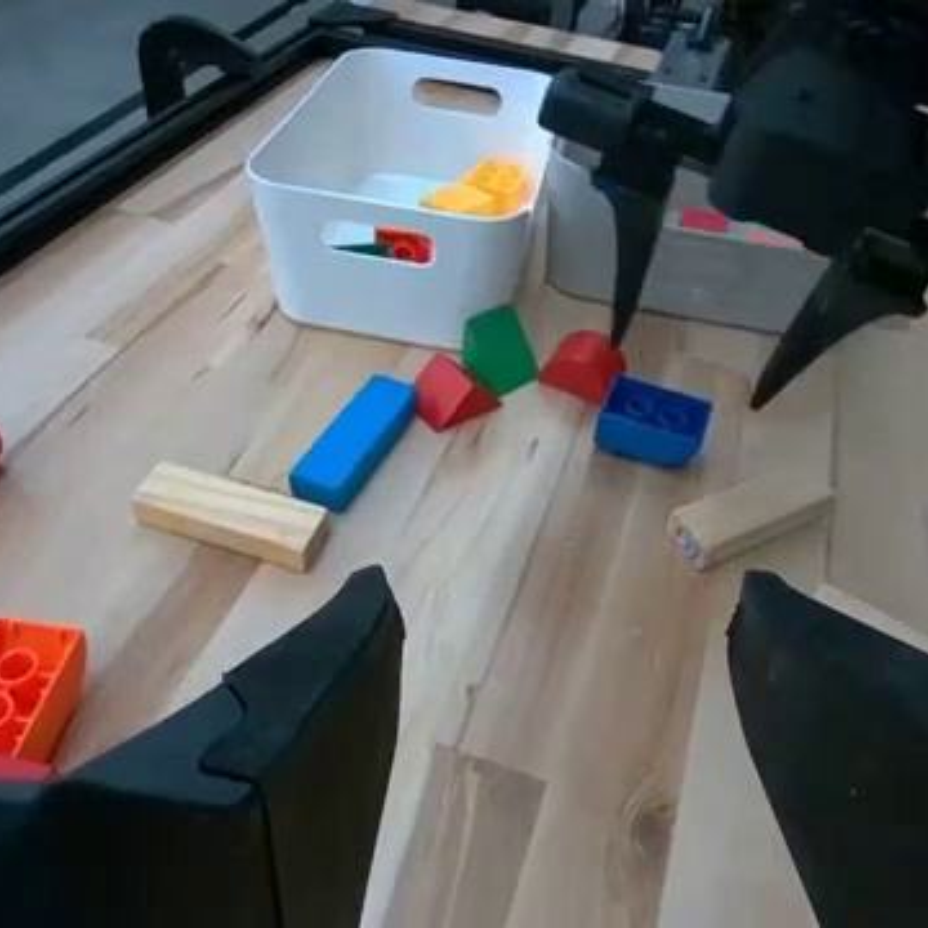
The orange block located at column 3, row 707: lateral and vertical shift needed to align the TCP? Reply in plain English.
I'd say 16.3 cm to the left and 10.4 cm down.
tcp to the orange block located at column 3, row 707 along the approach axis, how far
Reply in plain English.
About 12.3 cm along the axis.
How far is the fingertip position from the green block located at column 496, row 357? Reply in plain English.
Distance is 31.8 cm.
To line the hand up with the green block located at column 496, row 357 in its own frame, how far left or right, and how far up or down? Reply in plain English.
Aligning the claw with the green block located at column 496, row 357 in the end effector's frame takes 0.6 cm to the left and 3.3 cm down.
